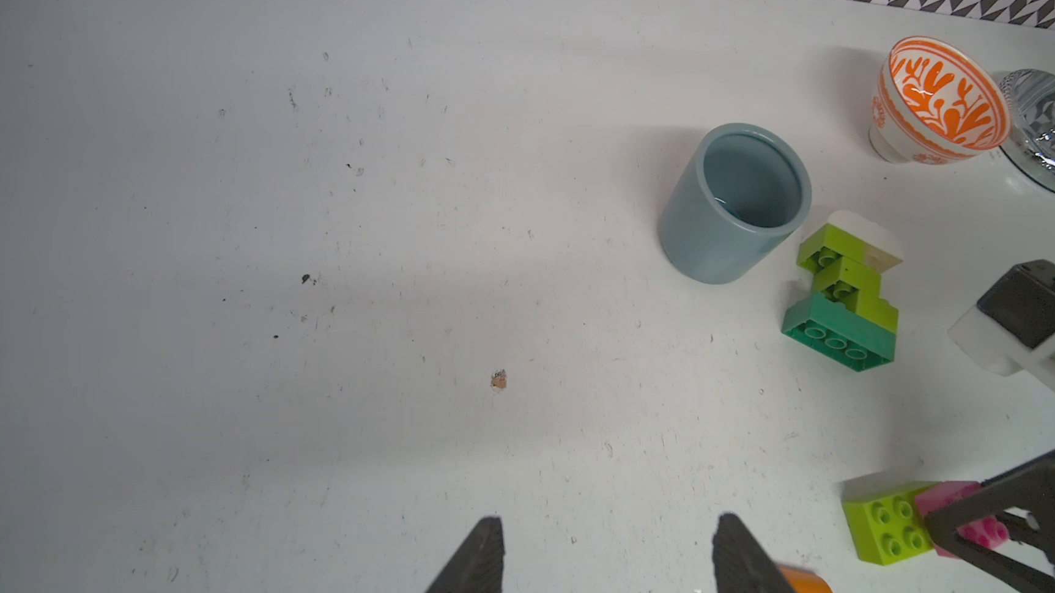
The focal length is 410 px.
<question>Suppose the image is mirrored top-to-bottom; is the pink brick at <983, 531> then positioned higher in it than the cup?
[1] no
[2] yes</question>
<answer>[2] yes</answer>
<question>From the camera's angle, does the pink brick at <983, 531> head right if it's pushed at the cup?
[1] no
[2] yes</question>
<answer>[1] no</answer>
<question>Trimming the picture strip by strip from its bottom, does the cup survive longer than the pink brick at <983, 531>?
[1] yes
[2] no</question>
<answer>[1] yes</answer>
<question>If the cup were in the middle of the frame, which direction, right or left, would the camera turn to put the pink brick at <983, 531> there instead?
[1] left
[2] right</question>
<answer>[2] right</answer>
